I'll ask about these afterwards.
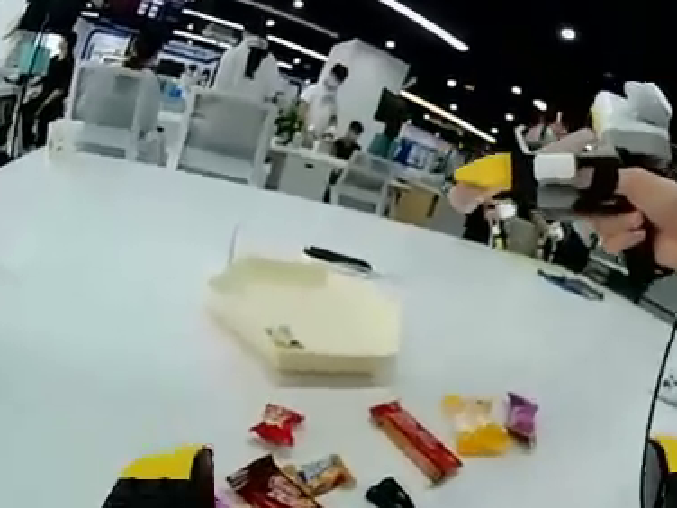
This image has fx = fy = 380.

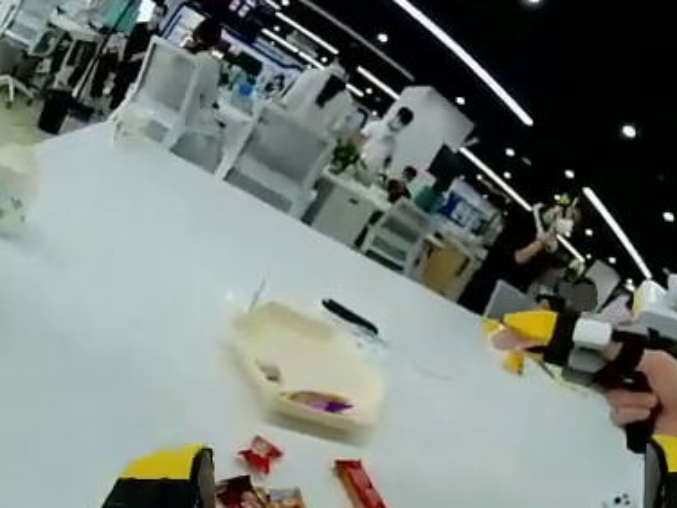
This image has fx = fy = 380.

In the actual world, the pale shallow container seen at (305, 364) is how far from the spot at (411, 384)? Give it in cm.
21.2cm.

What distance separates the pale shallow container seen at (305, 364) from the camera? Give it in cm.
48.1cm.

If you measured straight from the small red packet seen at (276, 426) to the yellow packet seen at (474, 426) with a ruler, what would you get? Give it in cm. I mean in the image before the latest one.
17.1cm.

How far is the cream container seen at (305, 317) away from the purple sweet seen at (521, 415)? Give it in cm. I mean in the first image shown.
24.9cm.

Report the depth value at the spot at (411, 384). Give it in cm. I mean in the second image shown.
59.7cm.

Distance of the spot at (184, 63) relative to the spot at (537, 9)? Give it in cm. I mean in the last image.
274.4cm.

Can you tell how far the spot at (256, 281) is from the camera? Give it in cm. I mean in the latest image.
62.9cm.

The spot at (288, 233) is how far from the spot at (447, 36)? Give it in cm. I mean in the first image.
409.8cm.

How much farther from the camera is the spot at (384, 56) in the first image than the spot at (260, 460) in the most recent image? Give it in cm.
494.9cm.

